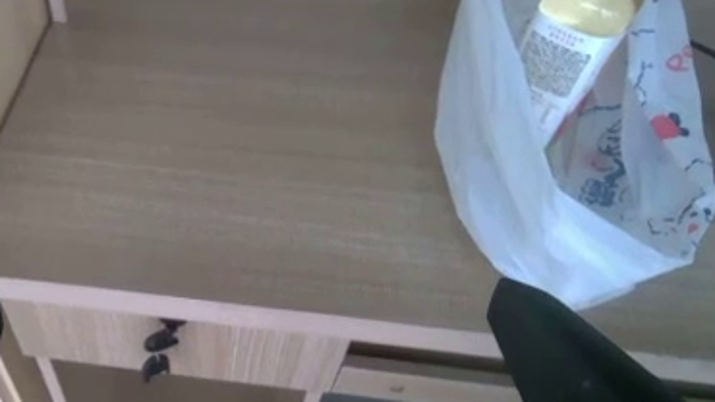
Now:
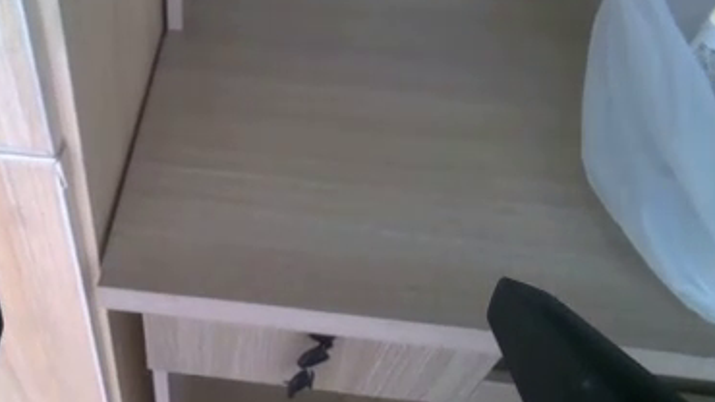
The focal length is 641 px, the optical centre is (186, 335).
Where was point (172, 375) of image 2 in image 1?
[54, 362]
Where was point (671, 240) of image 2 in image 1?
[494, 222]
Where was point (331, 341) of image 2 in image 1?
[179, 325]
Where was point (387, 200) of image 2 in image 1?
[241, 186]
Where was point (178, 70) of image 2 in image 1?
[56, 61]
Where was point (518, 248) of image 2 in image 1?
[364, 232]
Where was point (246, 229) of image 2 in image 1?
[96, 214]
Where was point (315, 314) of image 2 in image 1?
[154, 297]
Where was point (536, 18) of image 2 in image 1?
[422, 10]
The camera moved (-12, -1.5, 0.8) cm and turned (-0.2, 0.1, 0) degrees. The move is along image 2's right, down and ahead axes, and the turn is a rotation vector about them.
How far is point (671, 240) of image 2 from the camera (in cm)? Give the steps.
In image 1: (494, 222)
Lens distortion: small
Corrected for the turn = (494, 222) rotated by (0.2, -0.1, 0) degrees = (493, 220)
Parallax in x = 493 − 671 = -178 px
Pixels from centre = 493 − 186 = 307 px
Depth = (focal length × move right − pixels from centre × move ahead) ÷ parallax = (641 × (-12) − 307 × 0.8) ÷ (-178) = (-7692 − 245.6) ÷ (-178) = -7937.6 ÷ (-178) = 44.6 cm
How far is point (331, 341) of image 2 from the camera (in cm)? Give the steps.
In image 1: (179, 325)
Lens distortion: small
Corrected for the turn = (179, 325) rotated by (0.2, -0.1, 0) degrees = (178, 323)
Parallax in x = 178 − 331 = -153 px
Pixels from centre = 178 − 186 = -8 px
Depth = (focal length × move right − pixels from centre × move ahead) ÷ parallax = (641 × (-12) − (-8) × 0.8) ÷ (-153) = (-7692 − (-6.4)) ÷ (-153) = -7685.6 ÷ (-153) = 50.2 cm
